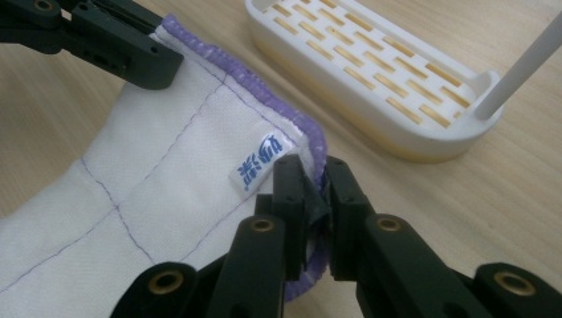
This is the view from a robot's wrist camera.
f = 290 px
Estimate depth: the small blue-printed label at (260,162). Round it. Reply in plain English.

The small blue-printed label at (260,162) lies at roughly 10 cm from the camera.

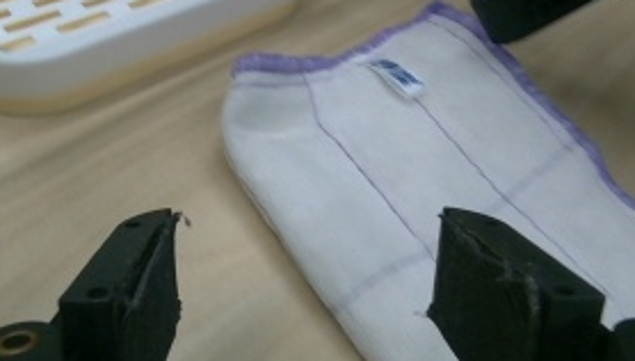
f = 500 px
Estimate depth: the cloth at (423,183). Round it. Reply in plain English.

The cloth at (423,183) lies at roughly 19 cm from the camera.

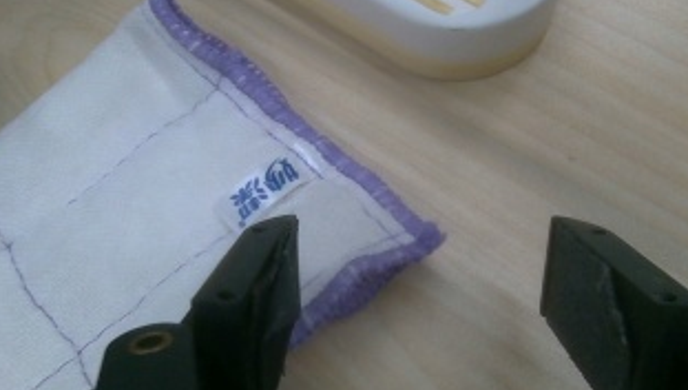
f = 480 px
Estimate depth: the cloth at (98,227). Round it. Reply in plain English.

The cloth at (98,227) lies at roughly 15 cm from the camera.

